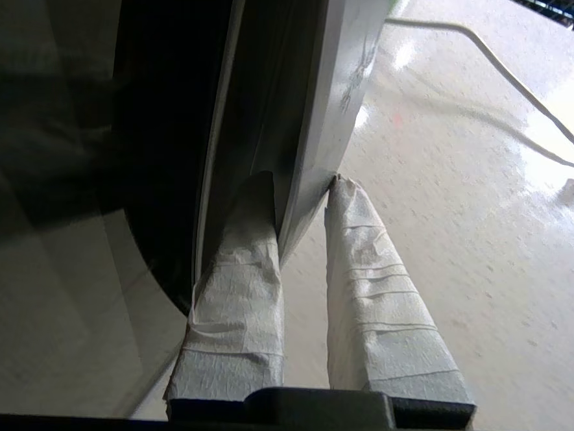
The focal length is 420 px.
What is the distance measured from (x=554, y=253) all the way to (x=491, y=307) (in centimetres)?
8.7

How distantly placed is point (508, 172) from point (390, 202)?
0.418 feet

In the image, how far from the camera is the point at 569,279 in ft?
1.079

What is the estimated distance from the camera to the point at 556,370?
0.942 feet

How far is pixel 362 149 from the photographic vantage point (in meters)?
0.335

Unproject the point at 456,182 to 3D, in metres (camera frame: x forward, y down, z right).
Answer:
(0.345, -0.026, 0.135)

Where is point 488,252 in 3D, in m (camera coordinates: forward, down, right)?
(0.320, 0.028, 0.149)

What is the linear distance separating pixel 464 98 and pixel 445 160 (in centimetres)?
9.0

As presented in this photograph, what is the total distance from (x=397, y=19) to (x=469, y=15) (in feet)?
0.352

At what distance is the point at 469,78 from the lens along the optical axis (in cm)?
42.3

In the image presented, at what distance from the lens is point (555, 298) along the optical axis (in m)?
0.316

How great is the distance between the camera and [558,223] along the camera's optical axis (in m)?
0.354

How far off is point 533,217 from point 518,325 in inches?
3.95

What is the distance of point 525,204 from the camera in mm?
355

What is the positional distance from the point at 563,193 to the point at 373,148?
0.584ft

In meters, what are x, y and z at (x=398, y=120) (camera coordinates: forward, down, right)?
(0.361, -0.081, 0.094)

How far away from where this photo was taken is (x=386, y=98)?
0.371 meters

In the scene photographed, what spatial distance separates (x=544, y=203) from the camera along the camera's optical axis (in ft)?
1.189
